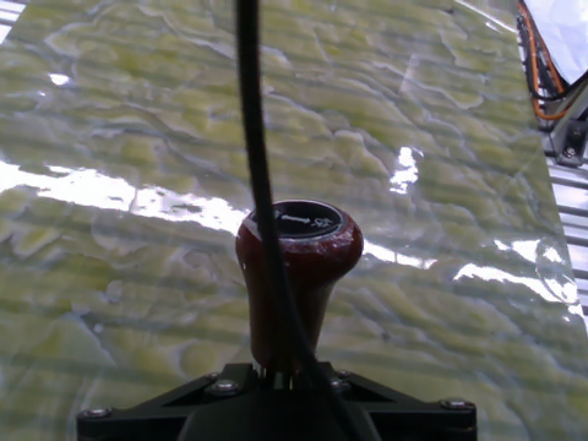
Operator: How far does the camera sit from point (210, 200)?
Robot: The depth is 509 millimetres.
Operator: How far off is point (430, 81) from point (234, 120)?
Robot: ~257 millimetres
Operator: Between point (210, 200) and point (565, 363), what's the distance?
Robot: Roughly 342 millimetres in a straight line.
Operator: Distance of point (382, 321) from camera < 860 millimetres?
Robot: Yes
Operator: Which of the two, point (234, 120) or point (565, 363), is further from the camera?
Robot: That would be point (234, 120).
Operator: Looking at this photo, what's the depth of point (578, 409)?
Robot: 459 millimetres or so.
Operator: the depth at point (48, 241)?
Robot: Estimated at 456 millimetres.
